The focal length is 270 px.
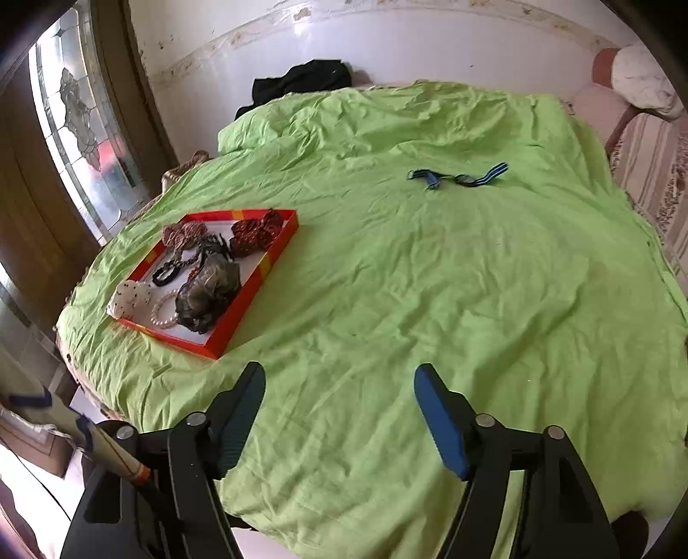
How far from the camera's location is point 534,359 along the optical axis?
0.20 metres

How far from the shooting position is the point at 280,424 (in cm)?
20.8

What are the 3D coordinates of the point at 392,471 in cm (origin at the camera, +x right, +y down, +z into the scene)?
(4.1, 13.5, 16.7)

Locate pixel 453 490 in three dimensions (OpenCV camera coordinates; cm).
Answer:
(8.6, 14.9, 14.6)

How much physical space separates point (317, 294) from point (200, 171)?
64.4 centimetres

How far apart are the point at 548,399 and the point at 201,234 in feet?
1.81

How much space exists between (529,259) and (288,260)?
34.1 centimetres

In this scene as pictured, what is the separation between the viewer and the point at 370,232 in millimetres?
375

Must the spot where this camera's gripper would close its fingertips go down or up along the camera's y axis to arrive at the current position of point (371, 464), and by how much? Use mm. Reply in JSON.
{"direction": "down", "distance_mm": 95}

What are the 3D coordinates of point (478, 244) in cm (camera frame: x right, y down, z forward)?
(19.7, -7.2, 33.1)

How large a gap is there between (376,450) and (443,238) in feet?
0.95

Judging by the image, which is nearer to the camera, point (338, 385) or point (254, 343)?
point (338, 385)

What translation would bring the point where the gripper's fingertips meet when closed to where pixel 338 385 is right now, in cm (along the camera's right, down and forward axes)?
(-0.2, 4.4, 9.6)

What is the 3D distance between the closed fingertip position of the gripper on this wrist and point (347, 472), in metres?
0.11

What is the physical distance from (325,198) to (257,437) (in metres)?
0.41

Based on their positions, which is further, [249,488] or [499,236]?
[499,236]

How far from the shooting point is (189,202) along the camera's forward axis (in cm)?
58.7

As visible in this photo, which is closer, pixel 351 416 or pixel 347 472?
pixel 347 472

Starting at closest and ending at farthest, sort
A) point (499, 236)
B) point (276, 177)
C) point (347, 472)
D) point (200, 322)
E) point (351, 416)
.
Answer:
point (347, 472)
point (351, 416)
point (200, 322)
point (499, 236)
point (276, 177)

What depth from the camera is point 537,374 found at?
7.48 inches

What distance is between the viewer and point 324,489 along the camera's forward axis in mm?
167

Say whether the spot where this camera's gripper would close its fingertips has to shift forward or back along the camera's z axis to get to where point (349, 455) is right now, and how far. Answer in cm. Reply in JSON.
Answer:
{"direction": "forward", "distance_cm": 5.4}

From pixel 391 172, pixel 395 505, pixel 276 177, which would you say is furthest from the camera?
pixel 276 177

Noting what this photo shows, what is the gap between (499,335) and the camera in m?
0.22

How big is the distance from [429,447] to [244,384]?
0.16m

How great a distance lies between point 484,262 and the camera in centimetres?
30.7

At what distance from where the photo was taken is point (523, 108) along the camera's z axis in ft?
1.30
